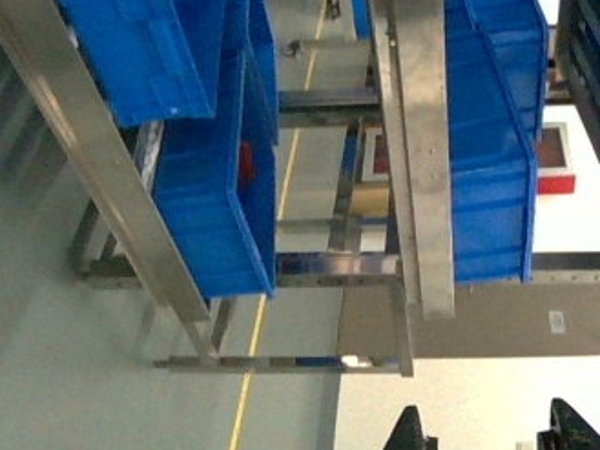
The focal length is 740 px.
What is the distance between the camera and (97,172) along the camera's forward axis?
1.373 metres

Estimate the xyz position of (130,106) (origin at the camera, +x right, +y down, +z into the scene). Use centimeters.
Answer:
(-28.4, -20.1, 132.3)

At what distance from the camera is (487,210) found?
1372 mm

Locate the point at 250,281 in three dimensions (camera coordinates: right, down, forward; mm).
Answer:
(-105, 127, 1661)

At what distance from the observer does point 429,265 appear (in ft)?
4.842

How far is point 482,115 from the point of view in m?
1.346

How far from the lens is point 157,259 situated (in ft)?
5.155

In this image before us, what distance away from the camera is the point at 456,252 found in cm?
146.6

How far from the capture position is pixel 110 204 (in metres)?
1.436

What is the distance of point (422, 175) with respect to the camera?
1.279 m

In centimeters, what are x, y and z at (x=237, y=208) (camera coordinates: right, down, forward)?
(-11.7, -3.0, 148.3)

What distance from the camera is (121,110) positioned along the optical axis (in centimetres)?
132.8

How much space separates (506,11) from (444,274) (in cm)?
60.2
